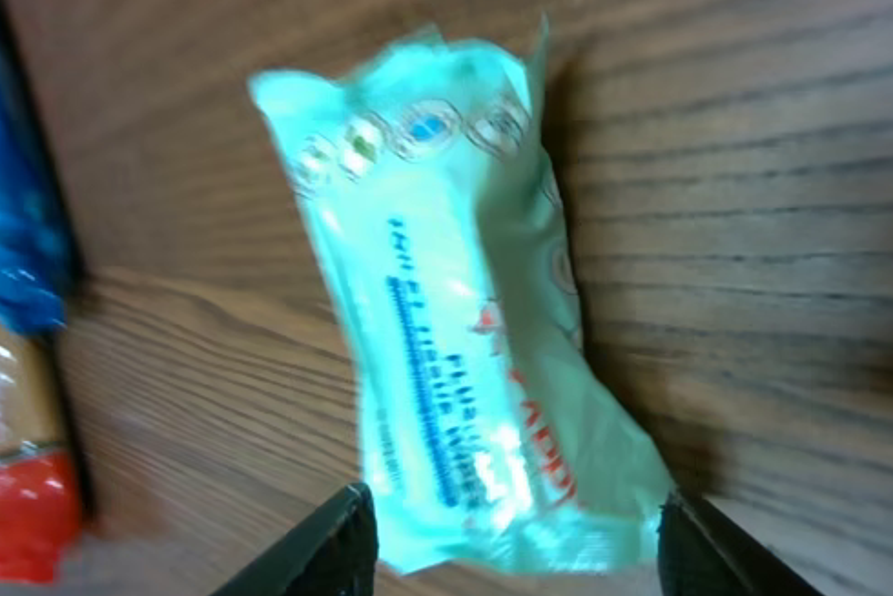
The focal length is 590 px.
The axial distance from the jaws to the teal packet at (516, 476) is 0.8 inches.
